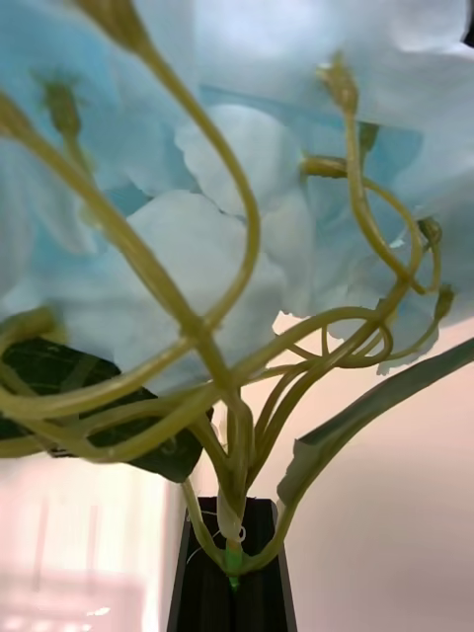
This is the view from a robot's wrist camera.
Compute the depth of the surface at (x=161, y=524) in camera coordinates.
32.5 centimetres
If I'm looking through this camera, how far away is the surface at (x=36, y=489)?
34.6 centimetres
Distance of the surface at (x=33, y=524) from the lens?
33.8 centimetres
